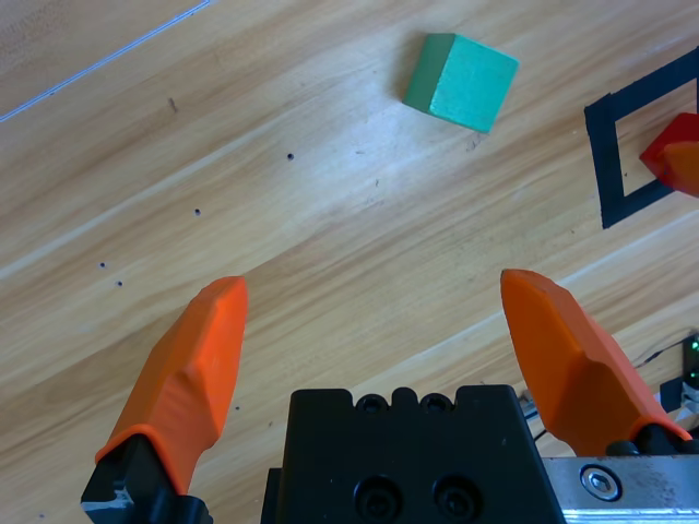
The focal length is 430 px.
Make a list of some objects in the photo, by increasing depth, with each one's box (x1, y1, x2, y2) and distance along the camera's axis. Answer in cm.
- green cube: [403, 34, 519, 133], 22.1 cm
- black tape square: [584, 47, 699, 229], 29.3 cm
- red block: [640, 114, 699, 196], 29.8 cm

